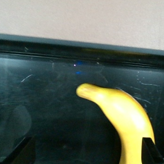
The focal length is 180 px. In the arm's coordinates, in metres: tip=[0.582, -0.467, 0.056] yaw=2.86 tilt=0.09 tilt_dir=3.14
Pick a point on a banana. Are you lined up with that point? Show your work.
Banana: pixel (128, 115)
Going straight down, the gripper lands at: (87, 127)
Offset right in the picture: about 0.045 m
Offset up in the picture: about 0.021 m
Picture right, in the arm's axes = (cos(yaw), sin(yaw)) = (cos(2.86), sin(2.86)) = (-0.961, 0.278)
Picture up, in the arm's axes = (-sin(yaw), cos(yaw)) = (-0.278, -0.961)
Move = offset right * picture right + offset up * picture up = 0.045 * (-0.961, 0.278) + 0.021 * (-0.278, -0.961) = (-0.049, -0.008) m
New position = tip + move = (0.582, -0.467) + (-0.049, -0.008) = (0.533, -0.475) m
Distance to move = sqrt((-0.049)^2 + (-0.008)^2) = 0.050 m
Lined up (within 0.02 m)? 0.050 >= 0.02, so no
